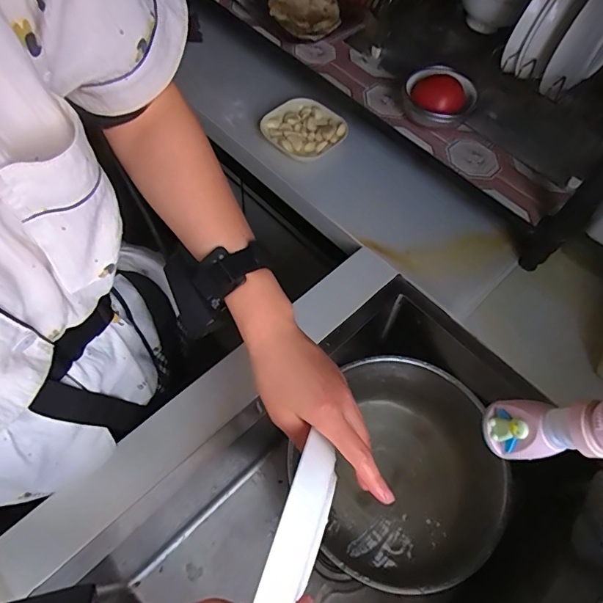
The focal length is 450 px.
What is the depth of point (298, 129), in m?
0.792
